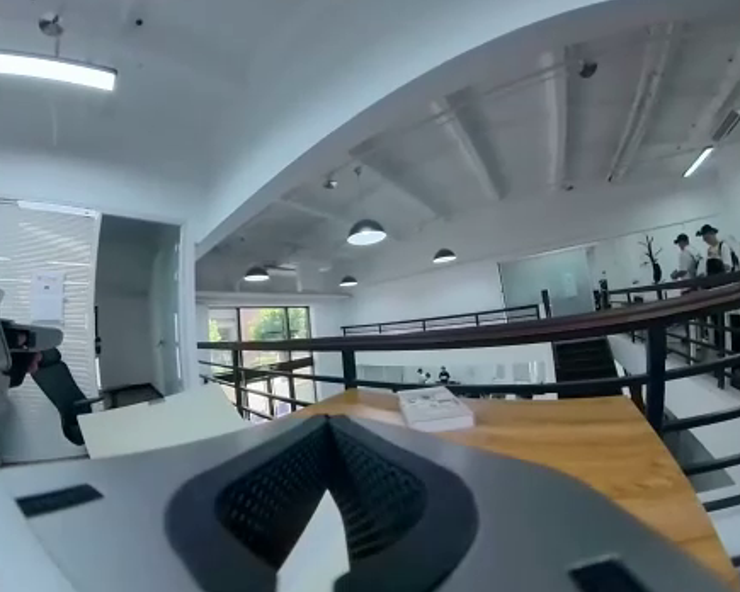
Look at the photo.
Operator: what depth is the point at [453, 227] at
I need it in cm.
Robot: 673.1 centimetres
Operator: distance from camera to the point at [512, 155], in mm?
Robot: 4204 millimetres
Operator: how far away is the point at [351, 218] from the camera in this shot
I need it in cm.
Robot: 578.2 centimetres
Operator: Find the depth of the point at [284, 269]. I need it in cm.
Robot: 565.5 centimetres
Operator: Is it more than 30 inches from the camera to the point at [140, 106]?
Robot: yes
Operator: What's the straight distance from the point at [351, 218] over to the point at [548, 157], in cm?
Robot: 431.5 centimetres
